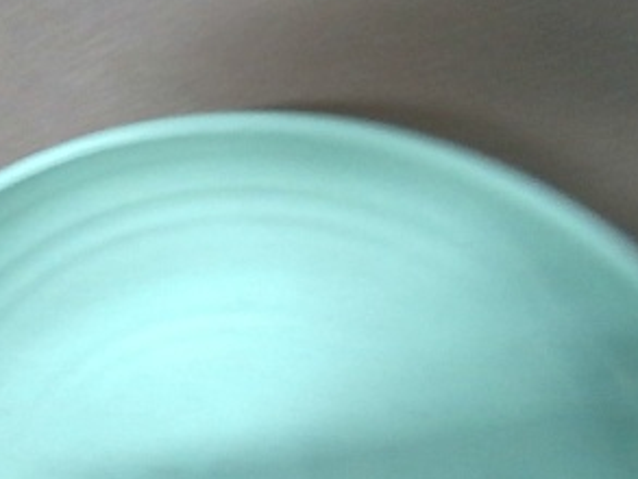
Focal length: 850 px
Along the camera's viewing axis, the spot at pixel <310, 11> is 16.5cm out.
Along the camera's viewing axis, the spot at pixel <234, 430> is 17.3cm out.
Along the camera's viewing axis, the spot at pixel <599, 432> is 16.5cm out.
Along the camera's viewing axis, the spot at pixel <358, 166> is 14.9cm out.
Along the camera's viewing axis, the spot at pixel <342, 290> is 16.6cm out.
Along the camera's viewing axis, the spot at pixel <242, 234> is 16.3cm out.
